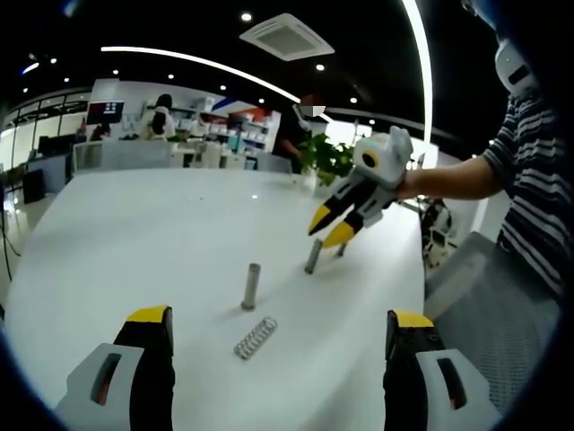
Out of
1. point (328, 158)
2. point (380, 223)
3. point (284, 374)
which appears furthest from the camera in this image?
point (328, 158)

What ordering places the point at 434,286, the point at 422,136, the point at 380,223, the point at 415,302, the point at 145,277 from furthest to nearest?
1. the point at 422,136
2. the point at 380,223
3. the point at 434,286
4. the point at 415,302
5. the point at 145,277

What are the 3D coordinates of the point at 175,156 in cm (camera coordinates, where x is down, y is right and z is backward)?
(-93.5, -153.0, -226.2)

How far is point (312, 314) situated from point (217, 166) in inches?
111.46

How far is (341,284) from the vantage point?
0.280 meters

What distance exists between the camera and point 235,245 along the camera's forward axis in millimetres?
325

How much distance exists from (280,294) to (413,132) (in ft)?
17.725

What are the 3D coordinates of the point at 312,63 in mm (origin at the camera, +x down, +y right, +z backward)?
(-3159, 579, -2748)

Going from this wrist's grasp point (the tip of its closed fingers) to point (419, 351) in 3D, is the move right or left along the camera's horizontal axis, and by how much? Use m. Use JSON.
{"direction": "right", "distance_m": 0.055}

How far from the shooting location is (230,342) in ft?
0.489

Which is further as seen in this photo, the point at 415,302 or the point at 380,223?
the point at 380,223

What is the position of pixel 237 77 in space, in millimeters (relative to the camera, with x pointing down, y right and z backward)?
(-4002, -1274, -4007)

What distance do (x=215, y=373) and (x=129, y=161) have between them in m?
1.148

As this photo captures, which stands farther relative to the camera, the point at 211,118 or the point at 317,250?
the point at 211,118

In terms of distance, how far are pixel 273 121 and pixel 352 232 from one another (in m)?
5.997

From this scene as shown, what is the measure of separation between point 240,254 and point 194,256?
0.076 meters

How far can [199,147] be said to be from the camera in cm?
246.3

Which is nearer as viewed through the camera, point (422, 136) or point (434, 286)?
point (434, 286)

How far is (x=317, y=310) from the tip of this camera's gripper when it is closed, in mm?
119

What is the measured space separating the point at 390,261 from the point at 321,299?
9.97 inches

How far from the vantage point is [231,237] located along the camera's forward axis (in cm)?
34.9

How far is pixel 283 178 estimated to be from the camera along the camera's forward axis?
4.415 feet

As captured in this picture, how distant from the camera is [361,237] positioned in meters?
0.506

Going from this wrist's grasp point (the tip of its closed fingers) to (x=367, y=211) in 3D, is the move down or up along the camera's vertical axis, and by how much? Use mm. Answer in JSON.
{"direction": "up", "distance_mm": 74}

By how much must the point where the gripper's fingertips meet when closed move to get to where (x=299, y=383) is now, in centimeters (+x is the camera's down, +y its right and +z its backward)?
(8.1, 1.0, -0.5)

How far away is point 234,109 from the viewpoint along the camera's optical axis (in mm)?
4525

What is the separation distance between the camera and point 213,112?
13.771 ft
